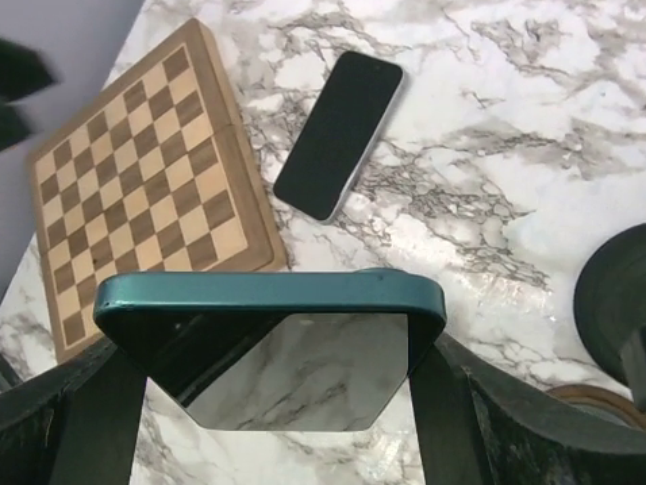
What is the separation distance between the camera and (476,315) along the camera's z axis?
1.282 ft

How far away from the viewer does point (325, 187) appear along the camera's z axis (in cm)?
46.0

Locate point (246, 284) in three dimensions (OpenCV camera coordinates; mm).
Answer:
(-15, 8, 101)

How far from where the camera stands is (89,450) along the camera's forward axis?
0.099 metres

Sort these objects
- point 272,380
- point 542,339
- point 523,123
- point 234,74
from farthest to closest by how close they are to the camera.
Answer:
point 234,74 > point 523,123 > point 542,339 > point 272,380

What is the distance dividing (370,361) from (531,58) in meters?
0.360

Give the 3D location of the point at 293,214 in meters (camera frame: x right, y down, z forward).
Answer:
(-0.027, -0.025, 0.480)

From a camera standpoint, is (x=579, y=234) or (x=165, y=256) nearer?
(x=579, y=234)

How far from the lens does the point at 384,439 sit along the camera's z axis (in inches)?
15.88

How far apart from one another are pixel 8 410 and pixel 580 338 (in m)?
0.356

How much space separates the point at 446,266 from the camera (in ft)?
1.338

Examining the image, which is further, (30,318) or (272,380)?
(30,318)

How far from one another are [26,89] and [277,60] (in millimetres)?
349

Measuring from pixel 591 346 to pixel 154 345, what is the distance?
0.317 m

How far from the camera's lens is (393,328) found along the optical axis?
110 mm

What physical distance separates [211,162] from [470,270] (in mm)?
258

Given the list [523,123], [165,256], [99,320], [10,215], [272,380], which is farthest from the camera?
[10,215]

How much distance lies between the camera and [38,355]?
607 mm

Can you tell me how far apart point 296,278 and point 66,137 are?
0.609 metres

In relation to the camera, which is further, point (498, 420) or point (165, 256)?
point (165, 256)

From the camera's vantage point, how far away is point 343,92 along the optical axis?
18.44 inches

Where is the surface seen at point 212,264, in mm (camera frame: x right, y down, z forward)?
(-101, 20, 480)

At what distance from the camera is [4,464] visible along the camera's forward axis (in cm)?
7.1
